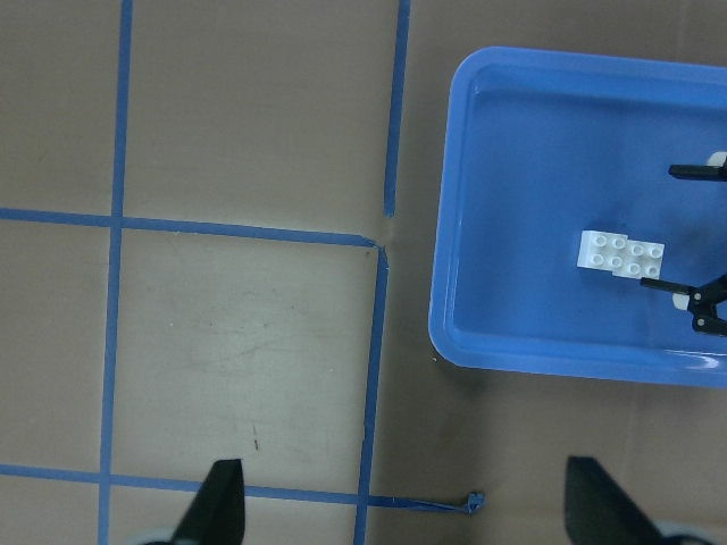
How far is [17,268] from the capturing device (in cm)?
47.9

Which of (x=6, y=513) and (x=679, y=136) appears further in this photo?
(x=6, y=513)

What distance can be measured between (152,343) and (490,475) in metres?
0.334

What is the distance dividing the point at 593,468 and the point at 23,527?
56.2 cm

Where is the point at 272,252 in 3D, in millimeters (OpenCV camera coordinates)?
(-85, -20, 475)

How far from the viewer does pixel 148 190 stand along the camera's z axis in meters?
0.472

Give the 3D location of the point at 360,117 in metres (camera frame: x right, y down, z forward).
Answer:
(-0.005, -0.139, 0.465)

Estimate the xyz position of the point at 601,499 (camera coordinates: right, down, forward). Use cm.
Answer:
(5.5, 5.2, 12.3)

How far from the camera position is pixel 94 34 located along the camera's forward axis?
461 millimetres

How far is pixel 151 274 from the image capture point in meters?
0.478

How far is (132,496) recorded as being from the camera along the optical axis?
0.495 meters

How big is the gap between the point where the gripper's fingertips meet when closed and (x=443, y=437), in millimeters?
345

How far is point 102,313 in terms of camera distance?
481 millimetres

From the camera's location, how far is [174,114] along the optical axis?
0.466 metres

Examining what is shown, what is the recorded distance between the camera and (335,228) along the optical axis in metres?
0.473

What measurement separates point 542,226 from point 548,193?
0.029 meters

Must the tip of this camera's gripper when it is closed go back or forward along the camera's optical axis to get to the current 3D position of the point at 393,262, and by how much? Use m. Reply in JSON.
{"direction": "forward", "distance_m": 0.314}

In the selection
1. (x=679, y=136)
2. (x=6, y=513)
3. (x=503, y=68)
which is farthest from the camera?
(x=6, y=513)

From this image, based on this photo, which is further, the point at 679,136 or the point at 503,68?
the point at 679,136

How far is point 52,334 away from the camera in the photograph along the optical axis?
19.02 inches

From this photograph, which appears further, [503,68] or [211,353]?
[211,353]

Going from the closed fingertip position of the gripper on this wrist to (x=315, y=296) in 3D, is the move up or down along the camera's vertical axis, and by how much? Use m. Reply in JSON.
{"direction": "up", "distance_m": 0.037}

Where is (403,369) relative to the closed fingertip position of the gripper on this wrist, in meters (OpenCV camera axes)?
(0.022, 0.030, 0.322)

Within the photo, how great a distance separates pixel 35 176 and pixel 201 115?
0.160 meters

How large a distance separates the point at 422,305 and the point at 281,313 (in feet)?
0.421

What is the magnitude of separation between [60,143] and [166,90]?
0.107 meters

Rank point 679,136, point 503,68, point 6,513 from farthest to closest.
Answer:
point 6,513 → point 679,136 → point 503,68
